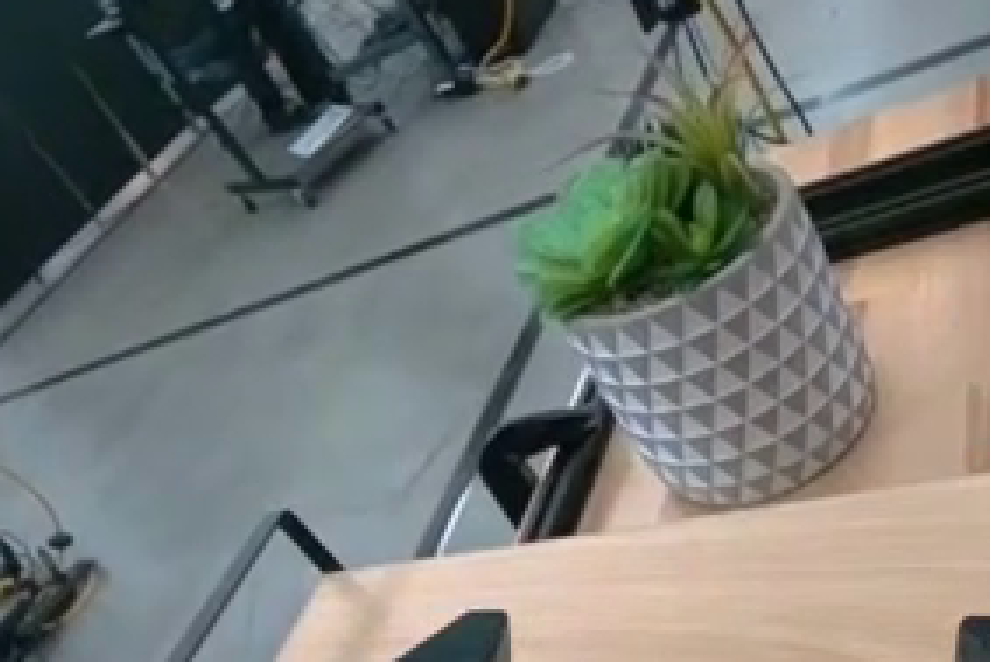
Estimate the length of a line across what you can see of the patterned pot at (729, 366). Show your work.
True size ≈ 12.0 cm
Edge pixels: (625, 428), (837, 292)
Size in pixels = √((837 - 625)² + (428 - 292)²) = 252 px
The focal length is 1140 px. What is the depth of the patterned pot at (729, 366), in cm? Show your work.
Depth = focal length · true size / size in pixels = 1140 · 12.0 / 252 = 54.3 cm
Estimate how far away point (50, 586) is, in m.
2.83
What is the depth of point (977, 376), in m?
0.57
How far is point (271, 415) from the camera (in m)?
3.04
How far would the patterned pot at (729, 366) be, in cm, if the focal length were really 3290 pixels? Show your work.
Depth = focal length · true size / size in pixels = 3290 · 12.0 / 252 = 156.7 cm
